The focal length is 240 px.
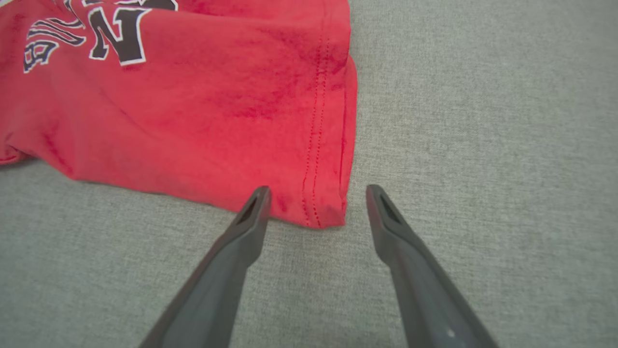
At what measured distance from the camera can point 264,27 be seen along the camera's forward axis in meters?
0.139

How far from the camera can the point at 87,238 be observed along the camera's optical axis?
0.127 meters

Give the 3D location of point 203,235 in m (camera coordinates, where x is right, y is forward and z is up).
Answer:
(-0.055, 0.122, -0.032)

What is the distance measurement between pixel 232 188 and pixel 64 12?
23.5 cm

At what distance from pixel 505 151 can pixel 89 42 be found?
30.3 cm

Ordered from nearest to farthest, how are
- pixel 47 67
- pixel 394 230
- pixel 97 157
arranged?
pixel 394 230, pixel 97 157, pixel 47 67

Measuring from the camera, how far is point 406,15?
0.187 metres

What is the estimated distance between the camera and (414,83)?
0.153 metres

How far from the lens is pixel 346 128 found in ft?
0.452

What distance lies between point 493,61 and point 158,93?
22.6cm

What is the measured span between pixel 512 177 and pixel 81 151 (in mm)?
241

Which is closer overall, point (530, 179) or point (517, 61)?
point (530, 179)

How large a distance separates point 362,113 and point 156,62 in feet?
0.471

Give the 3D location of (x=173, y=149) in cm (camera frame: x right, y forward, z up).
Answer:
(-7.6, 13.2, 1.3)

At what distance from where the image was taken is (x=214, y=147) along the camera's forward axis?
0.138 metres

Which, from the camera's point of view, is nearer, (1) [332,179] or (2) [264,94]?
(1) [332,179]

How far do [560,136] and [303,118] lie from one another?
0.487 ft

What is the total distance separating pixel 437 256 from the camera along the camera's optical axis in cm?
11.1

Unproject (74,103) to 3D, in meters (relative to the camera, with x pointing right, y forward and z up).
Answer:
(-0.146, 0.142, 0.043)

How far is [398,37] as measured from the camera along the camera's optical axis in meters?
0.174

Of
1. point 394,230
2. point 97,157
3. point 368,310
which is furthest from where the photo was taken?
point 97,157

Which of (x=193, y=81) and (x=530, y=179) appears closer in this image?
(x=530, y=179)

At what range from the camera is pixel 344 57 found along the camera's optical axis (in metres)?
0.140
